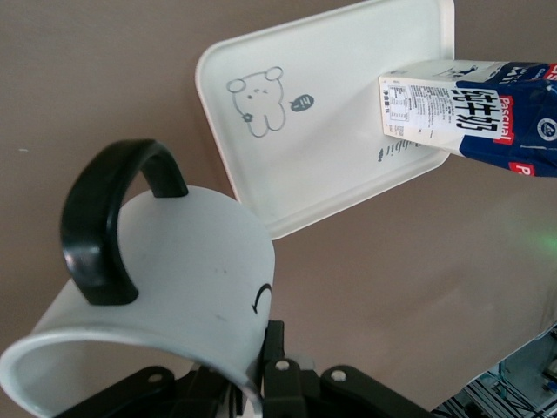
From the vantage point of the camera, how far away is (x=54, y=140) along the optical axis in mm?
291

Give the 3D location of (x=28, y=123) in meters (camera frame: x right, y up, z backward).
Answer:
(-0.212, 0.075, -0.279)

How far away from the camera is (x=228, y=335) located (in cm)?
11.1

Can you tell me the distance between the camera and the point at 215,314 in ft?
0.37

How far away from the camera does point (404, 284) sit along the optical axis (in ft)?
1.77

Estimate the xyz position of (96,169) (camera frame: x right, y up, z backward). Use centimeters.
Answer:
(-5.1, 1.2, -9.3)

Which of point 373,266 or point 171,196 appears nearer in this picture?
point 171,196

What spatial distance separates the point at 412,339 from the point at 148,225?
60.2 cm

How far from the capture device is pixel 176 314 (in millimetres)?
103

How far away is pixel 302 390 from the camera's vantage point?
0.10 metres

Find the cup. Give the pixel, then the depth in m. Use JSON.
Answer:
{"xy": [166, 279], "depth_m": 0.111}

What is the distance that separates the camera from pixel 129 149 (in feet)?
0.33

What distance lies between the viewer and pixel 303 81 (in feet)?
1.16

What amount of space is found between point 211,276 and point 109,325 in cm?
3.6

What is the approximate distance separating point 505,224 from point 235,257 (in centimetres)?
60.8

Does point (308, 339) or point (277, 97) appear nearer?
point (277, 97)

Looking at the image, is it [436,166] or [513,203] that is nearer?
[436,166]

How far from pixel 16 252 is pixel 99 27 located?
21.6 centimetres
